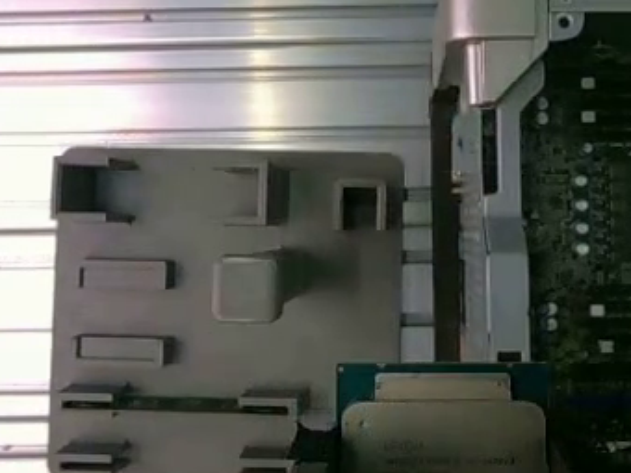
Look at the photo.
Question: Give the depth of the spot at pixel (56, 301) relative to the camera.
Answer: It's about 48.6 cm away.

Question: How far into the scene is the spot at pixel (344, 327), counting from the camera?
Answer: The depth is 46.7 cm.

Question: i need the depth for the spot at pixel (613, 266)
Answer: About 43.4 cm.

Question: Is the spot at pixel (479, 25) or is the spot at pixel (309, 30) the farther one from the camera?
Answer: It would be the spot at pixel (309, 30).

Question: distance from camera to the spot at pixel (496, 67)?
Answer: It's about 29.6 cm away.

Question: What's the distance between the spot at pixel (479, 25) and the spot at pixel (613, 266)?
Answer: They're about 20.9 cm apart.

